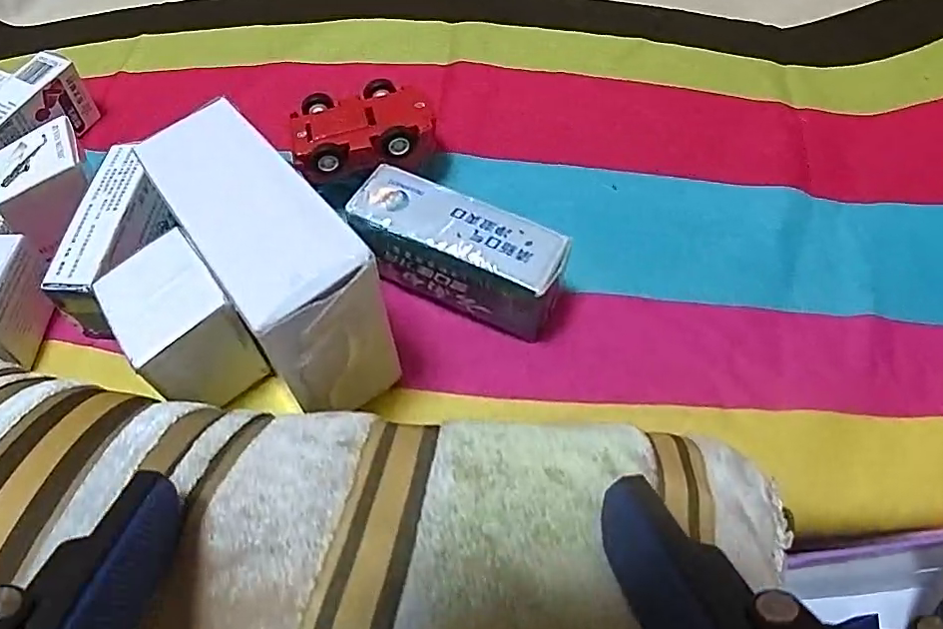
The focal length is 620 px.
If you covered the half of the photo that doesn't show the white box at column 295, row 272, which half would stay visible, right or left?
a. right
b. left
b. left
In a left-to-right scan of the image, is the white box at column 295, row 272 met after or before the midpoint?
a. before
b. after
a. before
